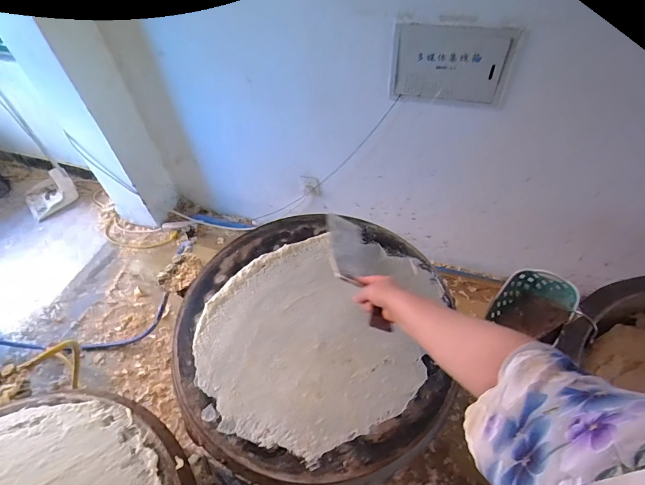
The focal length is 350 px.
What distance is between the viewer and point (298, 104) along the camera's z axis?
4.275 ft

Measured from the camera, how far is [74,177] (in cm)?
199.5

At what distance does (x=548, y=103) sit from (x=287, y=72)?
815 mm

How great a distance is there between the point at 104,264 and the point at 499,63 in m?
1.822

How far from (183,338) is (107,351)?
993mm

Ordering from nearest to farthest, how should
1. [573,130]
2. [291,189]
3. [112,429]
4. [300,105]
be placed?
[112,429], [573,130], [300,105], [291,189]

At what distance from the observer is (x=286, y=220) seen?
0.903 m

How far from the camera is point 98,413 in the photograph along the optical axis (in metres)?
0.626

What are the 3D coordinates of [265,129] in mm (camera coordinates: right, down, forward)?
(-235, -461, 1442)

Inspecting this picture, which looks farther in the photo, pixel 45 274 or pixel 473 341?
pixel 45 274

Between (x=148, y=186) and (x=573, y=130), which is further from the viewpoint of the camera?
(x=148, y=186)

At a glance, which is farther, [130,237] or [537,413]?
[130,237]

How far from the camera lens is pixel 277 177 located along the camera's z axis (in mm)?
1574

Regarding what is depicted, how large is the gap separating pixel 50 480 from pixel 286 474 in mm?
378

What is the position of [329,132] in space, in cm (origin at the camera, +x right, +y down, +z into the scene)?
(2.8, -41.2, 131.5)

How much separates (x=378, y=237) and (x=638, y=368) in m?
0.644

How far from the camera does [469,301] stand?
1.498 m

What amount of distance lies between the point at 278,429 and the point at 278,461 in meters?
0.046

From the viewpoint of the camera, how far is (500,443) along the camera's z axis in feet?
0.963

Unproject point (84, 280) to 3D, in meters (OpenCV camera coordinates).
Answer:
(-1.130, 0.180, 1.666)

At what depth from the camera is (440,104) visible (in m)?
1.078

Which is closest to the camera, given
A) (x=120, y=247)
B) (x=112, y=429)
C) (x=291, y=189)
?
(x=112, y=429)

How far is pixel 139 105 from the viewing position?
1439mm
